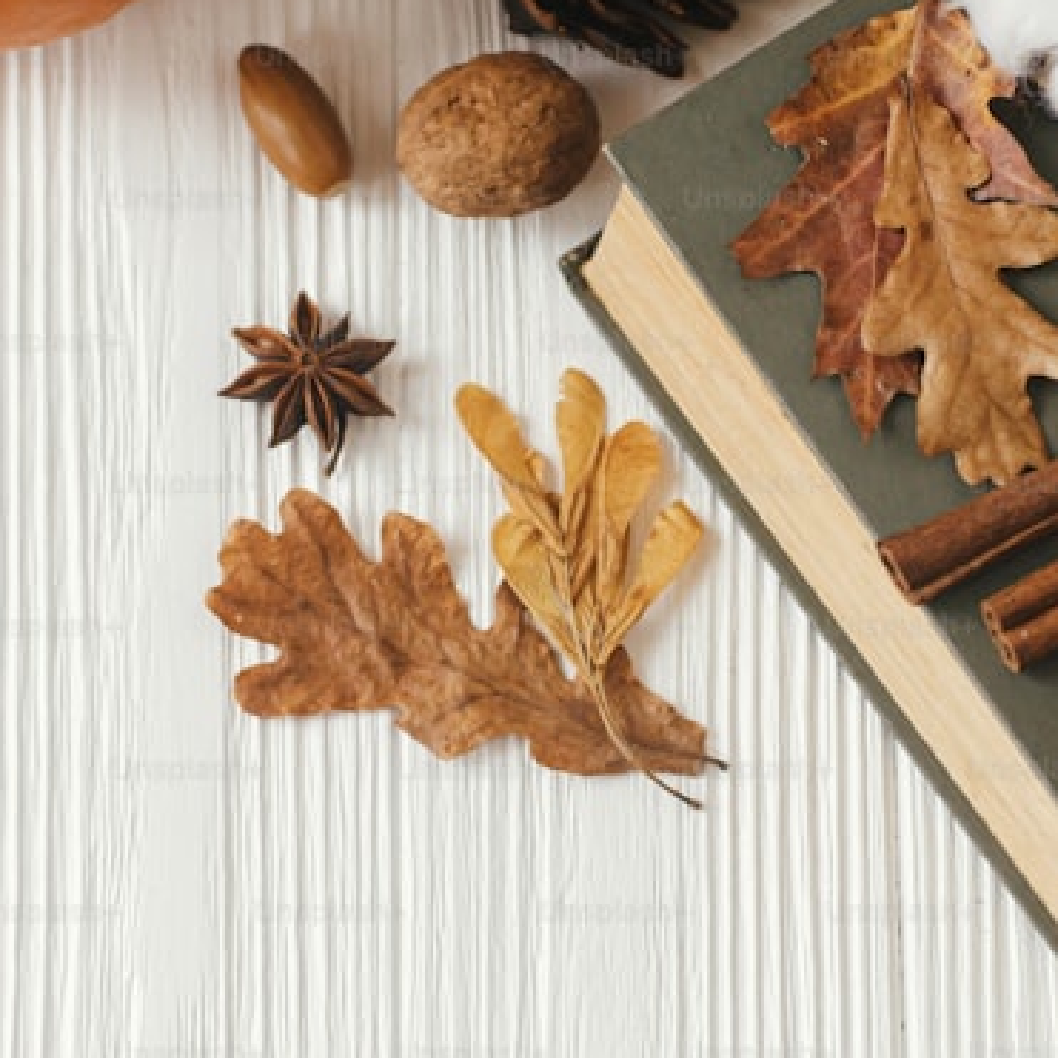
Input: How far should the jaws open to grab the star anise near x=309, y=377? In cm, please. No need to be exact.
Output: 3 cm
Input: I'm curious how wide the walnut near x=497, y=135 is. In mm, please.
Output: 28 mm
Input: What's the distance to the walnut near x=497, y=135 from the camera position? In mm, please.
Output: 659 mm
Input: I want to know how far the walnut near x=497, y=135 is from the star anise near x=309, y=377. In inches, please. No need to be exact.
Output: 2 in
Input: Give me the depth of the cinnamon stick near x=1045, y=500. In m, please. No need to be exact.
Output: 0.62 m
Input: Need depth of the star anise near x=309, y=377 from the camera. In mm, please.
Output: 669 mm
